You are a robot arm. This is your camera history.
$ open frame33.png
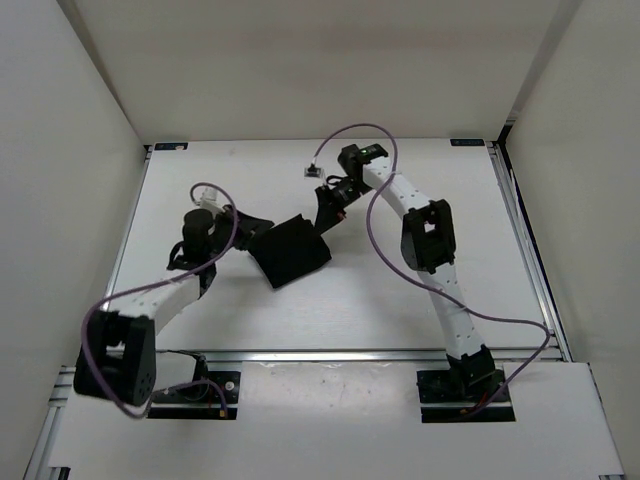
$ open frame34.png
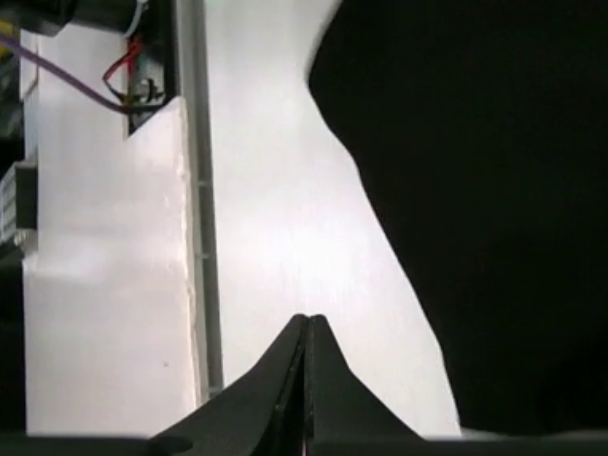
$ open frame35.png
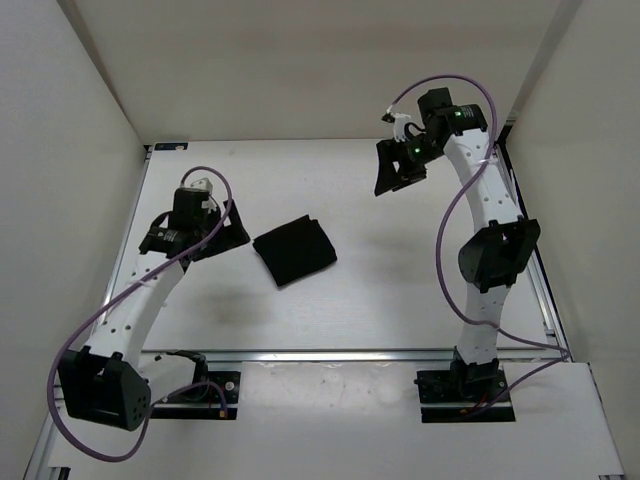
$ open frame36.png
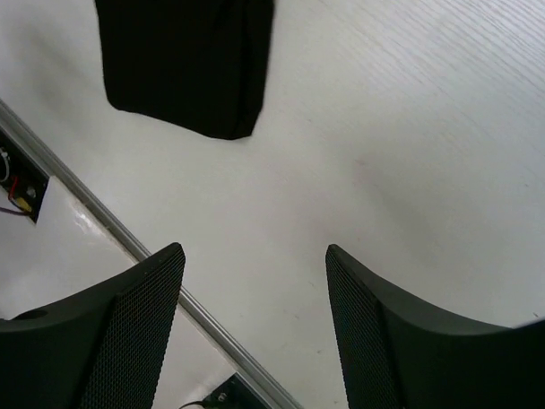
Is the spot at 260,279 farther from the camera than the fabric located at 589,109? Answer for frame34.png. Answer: yep
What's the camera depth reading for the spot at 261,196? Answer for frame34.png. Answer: roughly 371 millimeters
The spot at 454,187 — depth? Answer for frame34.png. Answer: roughly 217 millimeters
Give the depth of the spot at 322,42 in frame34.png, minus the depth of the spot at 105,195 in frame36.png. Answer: -238 millimeters
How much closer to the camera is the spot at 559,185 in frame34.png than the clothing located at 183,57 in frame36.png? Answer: 178 millimeters
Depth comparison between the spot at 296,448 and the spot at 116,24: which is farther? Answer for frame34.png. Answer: the spot at 116,24
